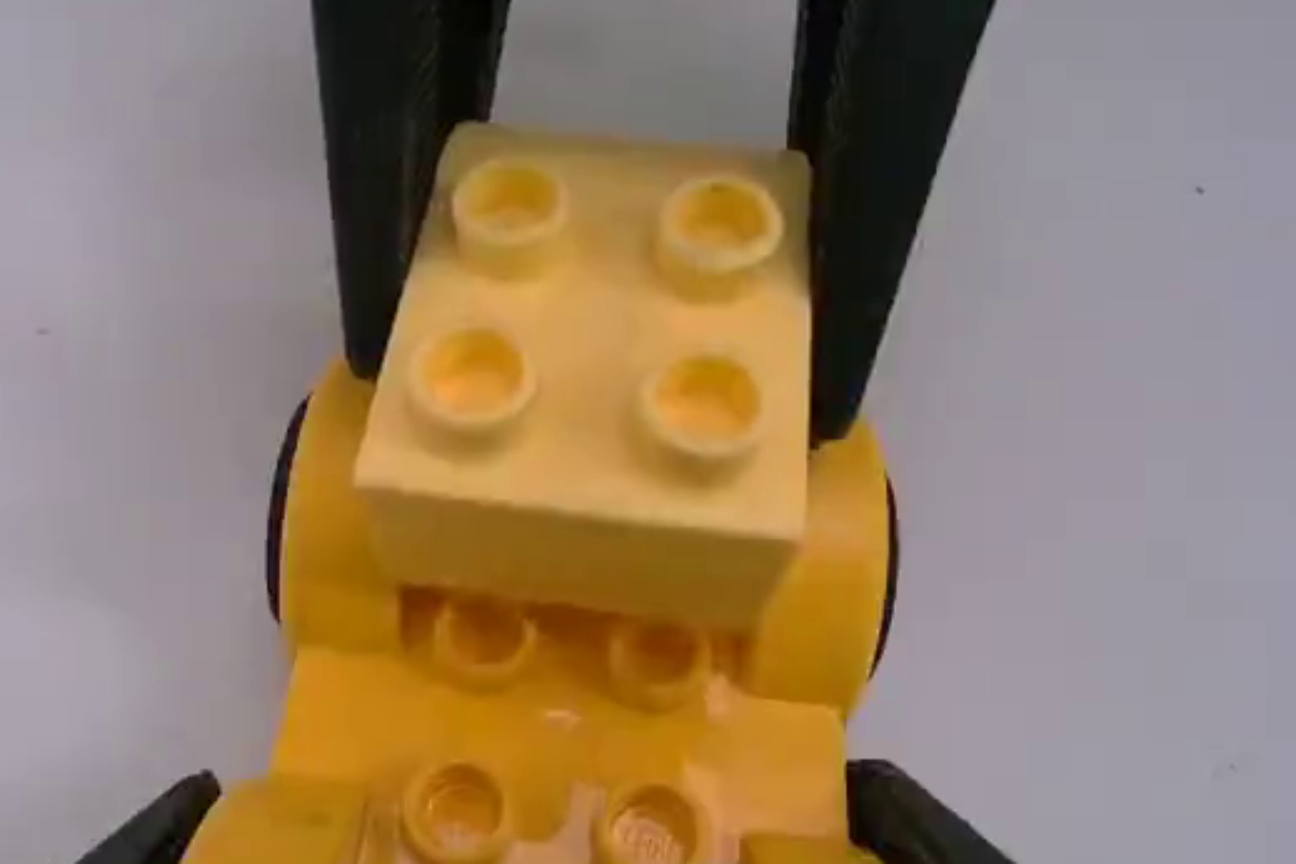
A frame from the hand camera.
The estimated depth of the pale yellow block from the camera is 7.6 cm.
To fit around the pale yellow block, the fingers should spread 3.3 cm.
